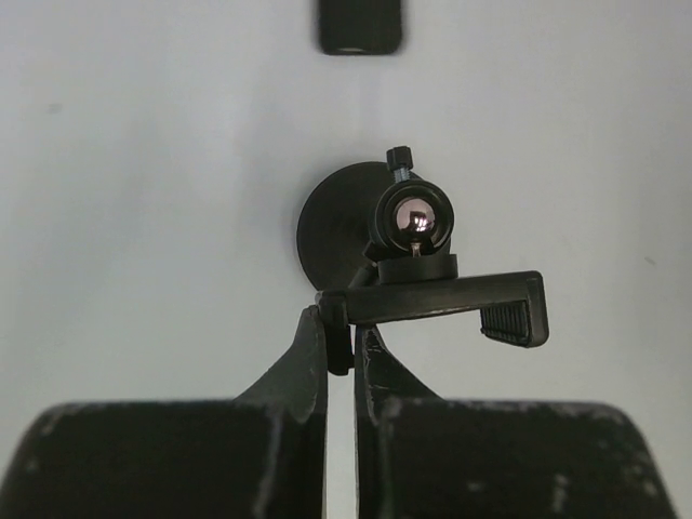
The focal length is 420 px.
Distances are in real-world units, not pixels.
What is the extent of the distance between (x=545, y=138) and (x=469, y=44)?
0.323 ft

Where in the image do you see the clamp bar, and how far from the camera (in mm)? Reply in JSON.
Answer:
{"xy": [443, 291], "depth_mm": 132}

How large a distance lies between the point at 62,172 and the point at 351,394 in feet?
1.098

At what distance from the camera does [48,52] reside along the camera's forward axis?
0.320 m

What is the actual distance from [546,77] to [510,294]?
28.9cm

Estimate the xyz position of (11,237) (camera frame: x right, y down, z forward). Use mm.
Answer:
(-251, -19, 310)

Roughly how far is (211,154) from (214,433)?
1.052 ft

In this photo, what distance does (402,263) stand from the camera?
0.137m

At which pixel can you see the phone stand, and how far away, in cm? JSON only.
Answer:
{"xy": [403, 265], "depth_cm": 13.7}

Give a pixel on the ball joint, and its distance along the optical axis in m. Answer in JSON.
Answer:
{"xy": [414, 217], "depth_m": 0.147}

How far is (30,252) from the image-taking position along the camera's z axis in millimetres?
311

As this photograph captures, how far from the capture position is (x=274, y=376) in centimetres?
9.0

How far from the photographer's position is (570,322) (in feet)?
1.099

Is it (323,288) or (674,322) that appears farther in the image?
(674,322)

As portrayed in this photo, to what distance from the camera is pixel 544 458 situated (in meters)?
0.032

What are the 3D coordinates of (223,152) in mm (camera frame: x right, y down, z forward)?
(-97, -85, 324)

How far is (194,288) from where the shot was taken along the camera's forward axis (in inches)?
12.49

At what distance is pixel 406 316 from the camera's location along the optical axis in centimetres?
13.0
